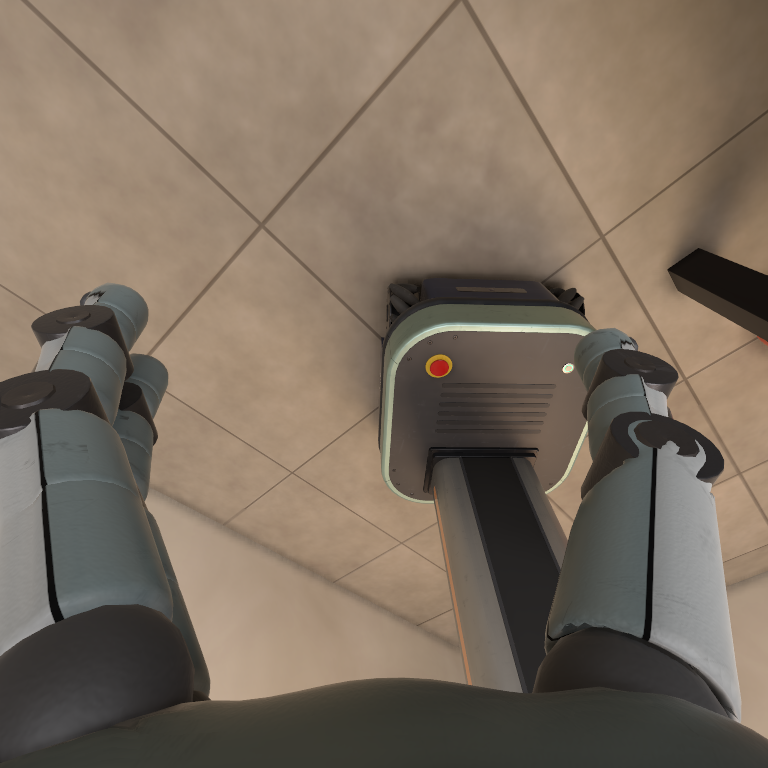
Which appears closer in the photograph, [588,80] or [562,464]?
[588,80]

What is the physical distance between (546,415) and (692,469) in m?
0.759

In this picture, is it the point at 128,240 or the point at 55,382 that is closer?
the point at 55,382

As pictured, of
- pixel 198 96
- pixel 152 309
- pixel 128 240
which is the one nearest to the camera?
pixel 198 96

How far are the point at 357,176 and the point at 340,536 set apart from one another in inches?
43.90

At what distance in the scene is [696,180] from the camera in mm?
786

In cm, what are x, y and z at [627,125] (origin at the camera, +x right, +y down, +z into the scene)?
(44.5, -47.3, 72.9)

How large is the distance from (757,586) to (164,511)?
223.7 centimetres

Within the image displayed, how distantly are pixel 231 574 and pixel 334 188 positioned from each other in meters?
1.143

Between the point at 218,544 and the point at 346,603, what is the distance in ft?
1.859

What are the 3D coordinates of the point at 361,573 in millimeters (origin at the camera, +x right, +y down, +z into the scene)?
(-85, 718, 1510)

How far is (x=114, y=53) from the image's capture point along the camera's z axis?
0.647 m

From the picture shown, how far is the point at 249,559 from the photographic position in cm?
132.0

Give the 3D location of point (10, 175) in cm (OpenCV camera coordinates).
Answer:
(-69.1, -38.6, 73.7)

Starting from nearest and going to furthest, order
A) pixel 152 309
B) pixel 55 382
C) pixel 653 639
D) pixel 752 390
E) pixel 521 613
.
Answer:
1. pixel 653 639
2. pixel 55 382
3. pixel 521 613
4. pixel 152 309
5. pixel 752 390

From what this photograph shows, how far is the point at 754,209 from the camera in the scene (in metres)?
0.821

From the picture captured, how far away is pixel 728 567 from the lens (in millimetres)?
1583

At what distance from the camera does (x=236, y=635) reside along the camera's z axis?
1.142 meters

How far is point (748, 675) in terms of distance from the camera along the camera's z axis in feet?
4.833

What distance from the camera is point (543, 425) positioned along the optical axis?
79.7 centimetres

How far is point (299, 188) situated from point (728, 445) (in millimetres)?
1394

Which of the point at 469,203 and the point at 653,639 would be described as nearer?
the point at 653,639

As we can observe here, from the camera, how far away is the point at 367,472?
3.962 ft
